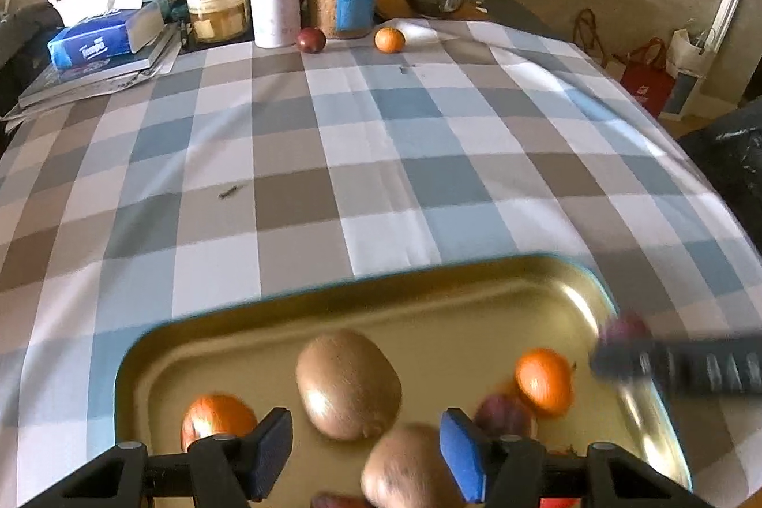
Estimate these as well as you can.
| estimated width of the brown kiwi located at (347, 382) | 5.1 cm. |
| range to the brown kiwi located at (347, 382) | 20.7 cm. |
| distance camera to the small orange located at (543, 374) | 22.2 cm. |
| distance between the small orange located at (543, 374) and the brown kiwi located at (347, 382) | 10.7 cm. |
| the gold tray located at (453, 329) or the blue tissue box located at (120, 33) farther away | The blue tissue box. |
